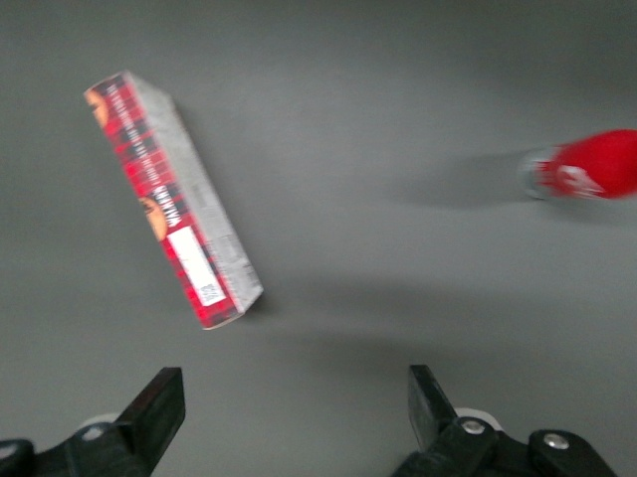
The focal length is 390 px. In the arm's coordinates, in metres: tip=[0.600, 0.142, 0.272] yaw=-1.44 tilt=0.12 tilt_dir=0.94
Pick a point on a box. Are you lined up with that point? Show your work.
Box: at (135, 114)
Where the gripper would land: (329, 270)
Gap right in the image ≈ -0.164 m
Gap up in the image ≈ 0.152 m
Image right, in the arm's axes = (cos(yaw), sin(yaw)) = (cos(-1.44), sin(-1.44)) = (0.130, -0.991)
Image up, in the arm's axes = (-sin(yaw), cos(yaw)) = (0.991, 0.130)
Move = gap right × image right + gap up × image up = -0.164 × (0.130, -0.991) + 0.152 × (0.991, 0.130) = (0.129, 0.182) m
Target = tip + move = (0.600, 0.142) + (0.129, 0.182) = (0.729, 0.324) m
Distance to move = √(0.129² + 0.182²) = 0.223 m
Lined up (within 0.02 m)? 0.223 ≥ 0.02, so no
